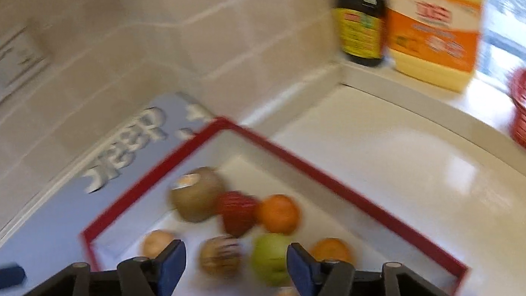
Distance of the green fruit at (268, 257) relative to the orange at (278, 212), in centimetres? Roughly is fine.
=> 5 centimetres
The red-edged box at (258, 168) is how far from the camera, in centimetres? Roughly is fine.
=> 35 centimetres
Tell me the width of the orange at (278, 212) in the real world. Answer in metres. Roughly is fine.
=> 0.04 metres
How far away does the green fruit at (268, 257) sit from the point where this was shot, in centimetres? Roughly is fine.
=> 23 centimetres
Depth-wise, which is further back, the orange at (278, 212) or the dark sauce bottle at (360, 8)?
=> the dark sauce bottle
